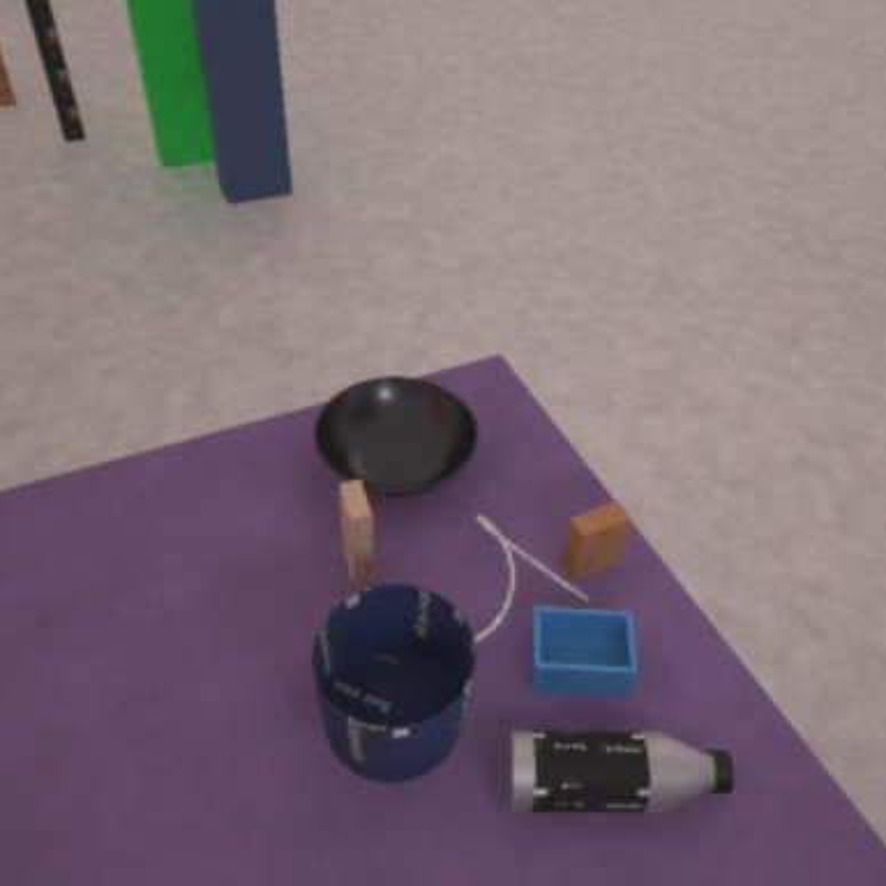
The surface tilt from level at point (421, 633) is 87°.
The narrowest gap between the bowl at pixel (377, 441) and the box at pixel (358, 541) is 3.1 centimeters.
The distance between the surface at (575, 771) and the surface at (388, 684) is 17.0 centimeters.
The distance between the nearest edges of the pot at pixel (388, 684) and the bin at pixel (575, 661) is 5.4 centimeters.
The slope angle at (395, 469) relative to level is 0°.
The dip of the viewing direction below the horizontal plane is 46°.
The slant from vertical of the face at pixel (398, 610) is 2°.
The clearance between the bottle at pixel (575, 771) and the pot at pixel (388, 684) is 3.5 centimeters.
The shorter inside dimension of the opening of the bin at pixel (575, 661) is 4.8 centimeters.
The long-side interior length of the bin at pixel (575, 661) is 7.3 centimeters.
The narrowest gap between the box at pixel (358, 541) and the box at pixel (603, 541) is 17.0 centimeters.
